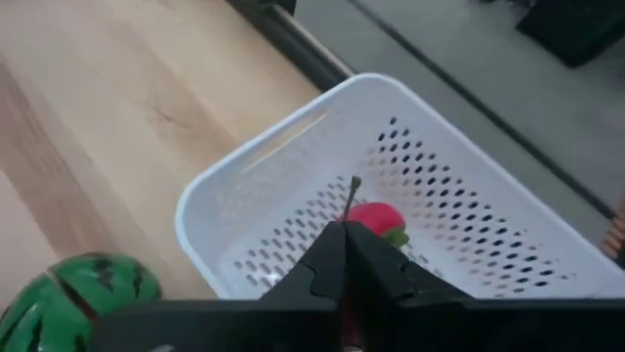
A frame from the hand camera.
1. If you measured straight from the white basket at pixel <293, 176> to the watermelon ball at pixel <83, 294> with a ruler, what would you get?
5.0 inches
2. Report the depth value at the watermelon ball at pixel <83, 294>.
5.0 inches
3. Under 100 inches from the camera, pixel <529, 75>? (yes/no)
yes
4. Tell me how far it is between pixel <175, 258> and pixel <582, 66>.
104.3 inches
5. nearer the camera? pixel <175, 258> or pixel <209, 78>
pixel <175, 258>
6. Please verify whether the lens is less than 20 inches from the white basket at pixel <293, 176>. (yes/no)
yes
7. Tell which is farther away: pixel <582, 66> or pixel <47, 299>.
pixel <582, 66>
